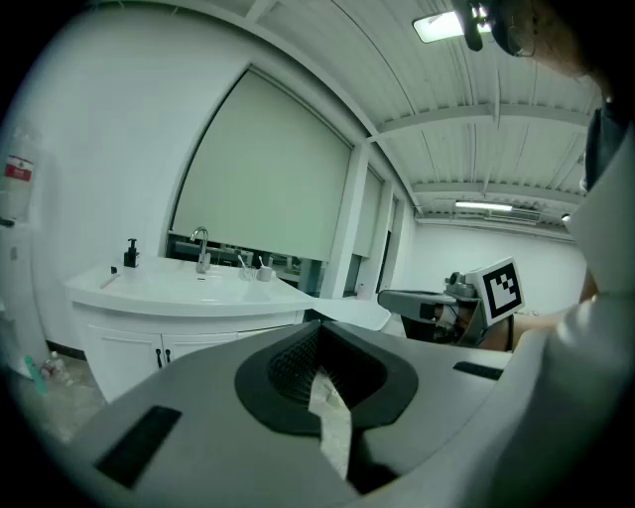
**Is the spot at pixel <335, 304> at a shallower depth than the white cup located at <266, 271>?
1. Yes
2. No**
2. No

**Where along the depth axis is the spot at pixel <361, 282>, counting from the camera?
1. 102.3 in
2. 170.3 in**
1. 102.3 in

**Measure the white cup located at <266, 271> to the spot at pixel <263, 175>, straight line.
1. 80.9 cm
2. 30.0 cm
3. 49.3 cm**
1. 80.9 cm

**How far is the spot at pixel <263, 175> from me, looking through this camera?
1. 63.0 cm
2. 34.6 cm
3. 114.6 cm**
3. 114.6 cm

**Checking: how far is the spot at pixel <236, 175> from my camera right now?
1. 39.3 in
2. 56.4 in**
1. 39.3 in

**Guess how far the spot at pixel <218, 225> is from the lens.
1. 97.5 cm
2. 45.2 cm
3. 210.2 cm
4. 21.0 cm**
1. 97.5 cm

